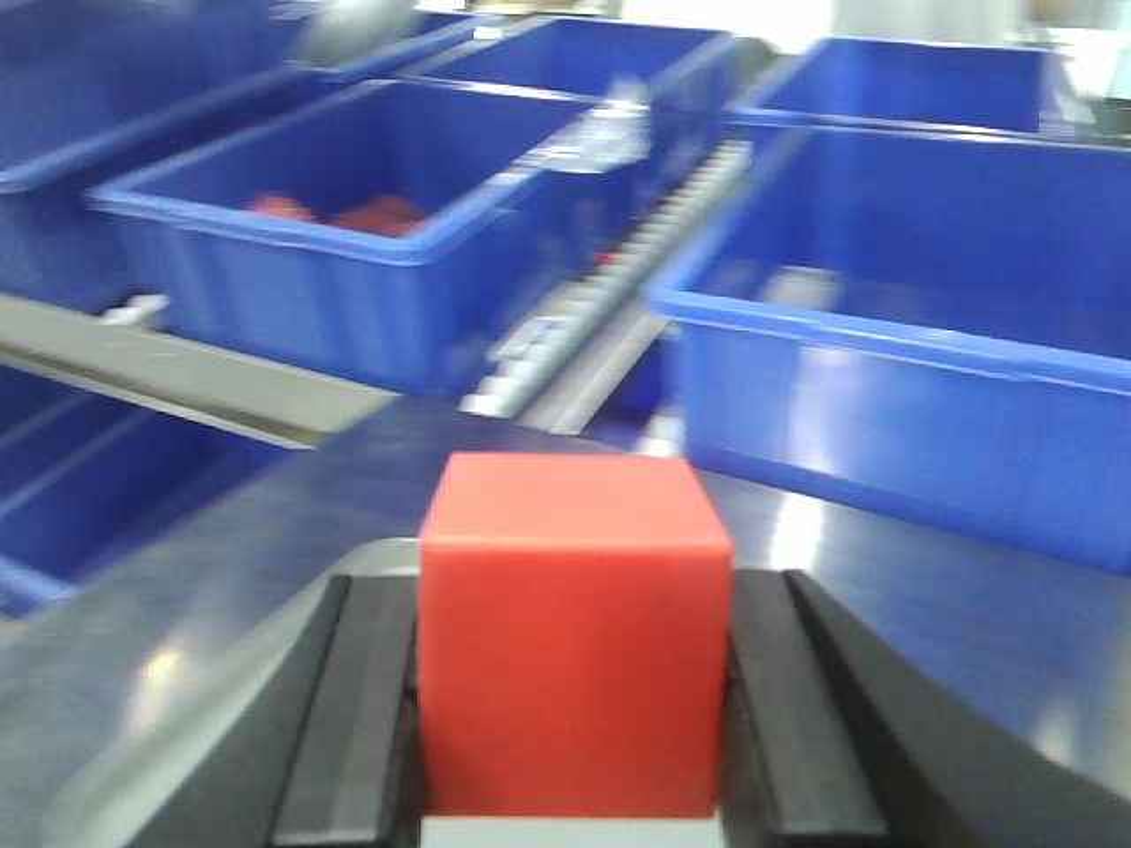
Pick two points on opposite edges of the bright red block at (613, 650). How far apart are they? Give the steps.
Real size ≈ 3.5 cm
Edge pixels: (417, 650), (728, 650)
Apparent size = 728 - 417 = 311 px
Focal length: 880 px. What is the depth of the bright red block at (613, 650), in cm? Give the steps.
Depth = focal length × real size / apparent size = 880 × 3.5 / 311 = 9.9 cm
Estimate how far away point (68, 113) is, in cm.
98.5
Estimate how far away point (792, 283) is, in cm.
90.8
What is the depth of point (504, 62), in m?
1.31
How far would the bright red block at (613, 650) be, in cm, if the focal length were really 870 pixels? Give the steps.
Depth = focal length × real size / apparent size = 870 × 3.5 / 311 = 9.8 cm
